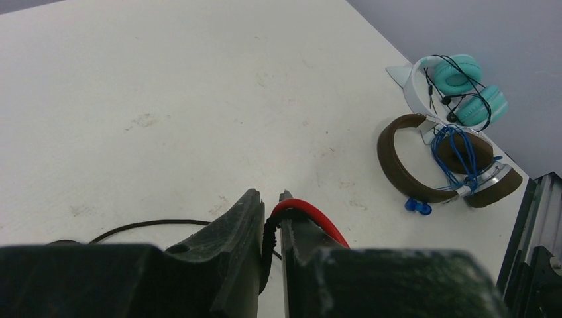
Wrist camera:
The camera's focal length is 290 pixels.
What lateral offset do the fingertips have to make up to be aligned with the ear cup at pixel (502, 189) in cm? No need to be exact. Just the number. Count right as positive.
34
How far must you still advance to be level with the ear cup at pixel (502, 189) in cm? No need to be exact. Just the number.
16
